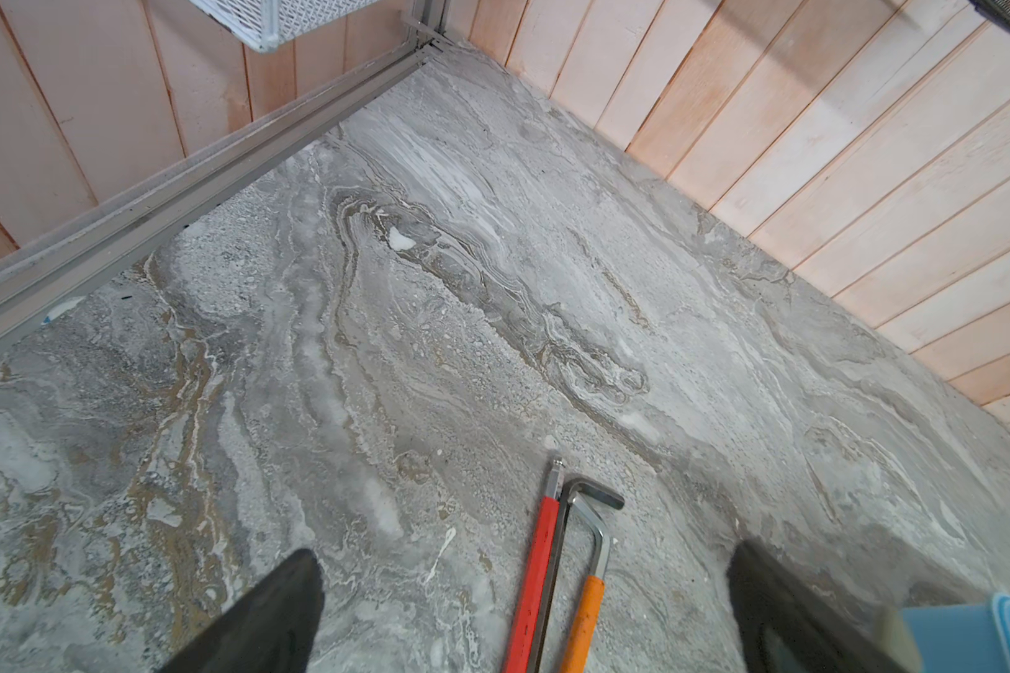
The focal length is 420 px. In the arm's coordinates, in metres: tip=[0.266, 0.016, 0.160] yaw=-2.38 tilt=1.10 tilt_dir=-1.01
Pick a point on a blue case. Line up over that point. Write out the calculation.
Blue case: pixel (1003, 649)
Where the gripper would land: (407, 608)
Gap right in the image ≈ 0.361 m
Gap up in the image ≈ -0.023 m
Image right, in the arm's axes = (cos(yaw), sin(yaw)) = (cos(-2.38), sin(-2.38)) = (-0.724, -0.690)
Image up, in the arm's axes = (-sin(yaw), cos(yaw)) = (0.690, -0.724)
Move = gap right * image right + gap up * image up = 0.361 * (-0.724, -0.690) + (-0.023) * (0.690, -0.724) = (-0.277, -0.232) m
Goal = tip + move = (0.266, 0.016) + (-0.277, -0.232) = (-0.011, -0.216) m
Distance to move = sqrt((-0.277)^2 + (-0.232)^2) = 0.361 m
Lined up already (within 0.02 m)? 0.361 >= 0.02, so no
